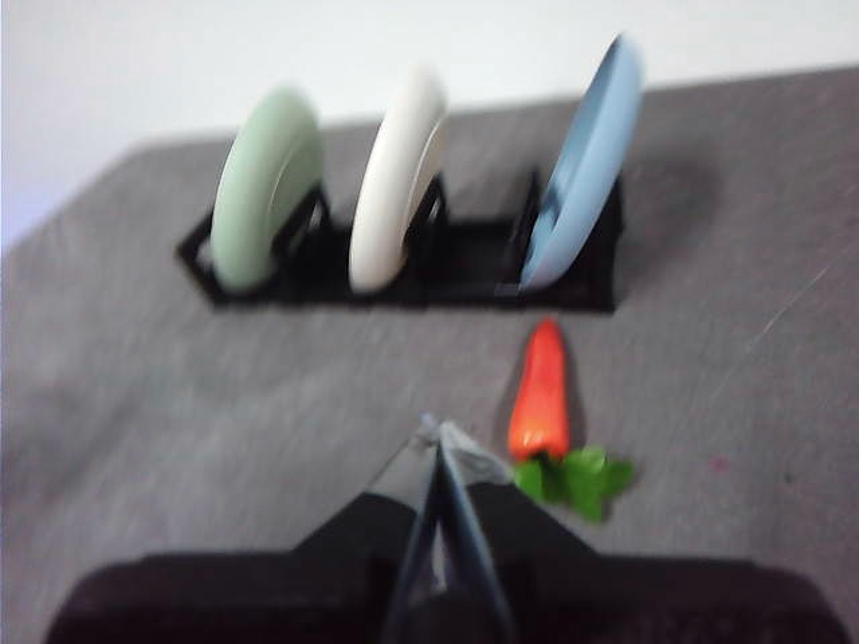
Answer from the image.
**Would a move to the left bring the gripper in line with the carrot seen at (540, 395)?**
No.

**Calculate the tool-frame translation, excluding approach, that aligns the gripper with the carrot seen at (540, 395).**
Right by 6.7 centimetres / down by 12.0 centimetres.

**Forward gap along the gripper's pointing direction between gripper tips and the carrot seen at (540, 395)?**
Approx. 24.1 centimetres.

